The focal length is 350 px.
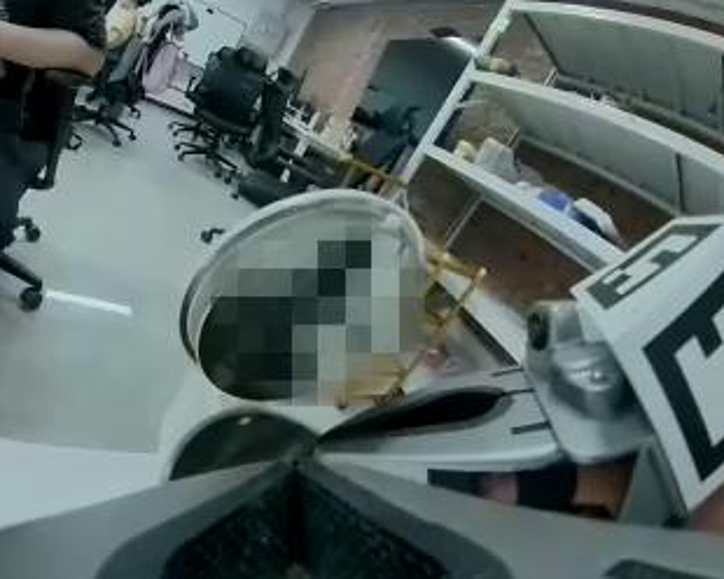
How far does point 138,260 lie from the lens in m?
1.345

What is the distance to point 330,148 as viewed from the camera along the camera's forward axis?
2704 millimetres

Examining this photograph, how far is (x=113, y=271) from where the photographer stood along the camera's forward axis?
46.45 inches

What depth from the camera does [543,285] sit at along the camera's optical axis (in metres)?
1.813

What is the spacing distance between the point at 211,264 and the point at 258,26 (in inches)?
218.62

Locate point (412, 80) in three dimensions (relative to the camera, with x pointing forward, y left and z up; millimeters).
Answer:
(2161, -367, 1366)

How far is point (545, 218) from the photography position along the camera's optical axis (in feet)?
4.012

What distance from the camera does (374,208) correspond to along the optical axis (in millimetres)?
150

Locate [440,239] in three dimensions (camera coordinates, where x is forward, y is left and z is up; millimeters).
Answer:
(2318, -513, 325)

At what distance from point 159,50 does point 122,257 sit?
2.022 m

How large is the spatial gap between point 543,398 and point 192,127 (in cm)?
460.7

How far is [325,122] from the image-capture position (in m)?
3.495

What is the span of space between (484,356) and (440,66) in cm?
173.7

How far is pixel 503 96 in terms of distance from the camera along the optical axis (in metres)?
1.550

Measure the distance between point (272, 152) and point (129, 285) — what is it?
1820 millimetres

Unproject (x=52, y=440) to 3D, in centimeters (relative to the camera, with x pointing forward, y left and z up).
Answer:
(59.4, 71.0, -36.4)

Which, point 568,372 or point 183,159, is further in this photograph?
point 183,159

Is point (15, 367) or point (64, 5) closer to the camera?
point (64, 5)

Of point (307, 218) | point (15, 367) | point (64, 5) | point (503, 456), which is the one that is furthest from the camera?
point (15, 367)

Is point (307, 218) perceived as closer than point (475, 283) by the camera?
Yes

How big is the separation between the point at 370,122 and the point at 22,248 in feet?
7.451

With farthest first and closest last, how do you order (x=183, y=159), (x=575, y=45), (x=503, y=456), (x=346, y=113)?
(x=346, y=113), (x=183, y=159), (x=575, y=45), (x=503, y=456)

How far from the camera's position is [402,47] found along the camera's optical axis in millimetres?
2298
